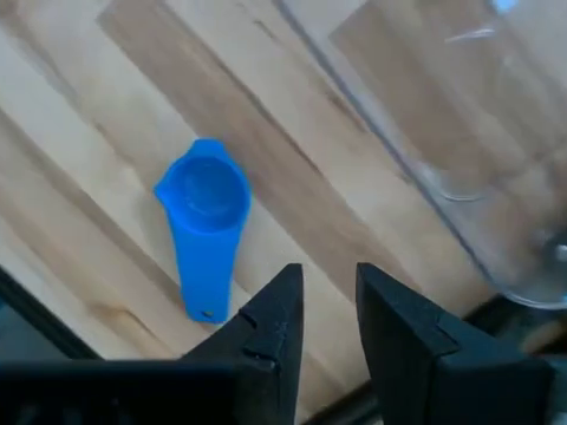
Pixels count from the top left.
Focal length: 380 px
Counting only the direction the gripper points, the light blue cup seen at (201,190) is ahead of the jaw tips by 5 inches.
